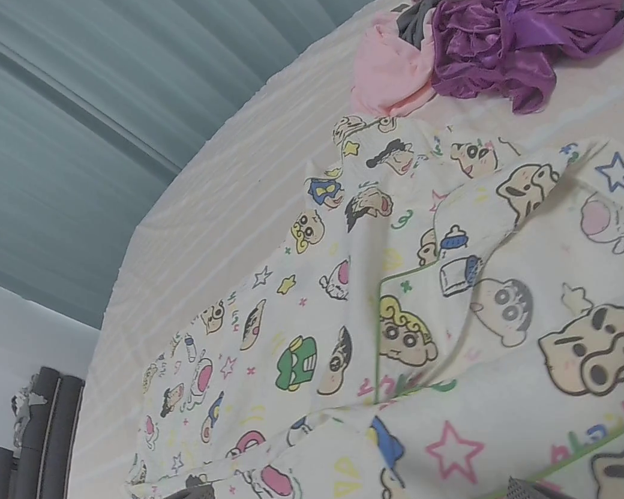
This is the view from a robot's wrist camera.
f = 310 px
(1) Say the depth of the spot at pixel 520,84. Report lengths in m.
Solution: 0.24 m
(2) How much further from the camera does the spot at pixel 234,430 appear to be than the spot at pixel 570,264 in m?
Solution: 0.10 m
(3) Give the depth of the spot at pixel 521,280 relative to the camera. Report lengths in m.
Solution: 0.16 m
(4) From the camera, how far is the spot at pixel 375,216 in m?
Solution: 0.26 m
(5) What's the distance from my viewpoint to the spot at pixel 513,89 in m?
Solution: 0.25 m
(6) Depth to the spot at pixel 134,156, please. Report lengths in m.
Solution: 1.52 m
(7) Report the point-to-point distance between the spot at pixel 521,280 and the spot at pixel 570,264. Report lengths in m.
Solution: 0.04 m
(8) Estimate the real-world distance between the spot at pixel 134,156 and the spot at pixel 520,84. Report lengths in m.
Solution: 1.71 m
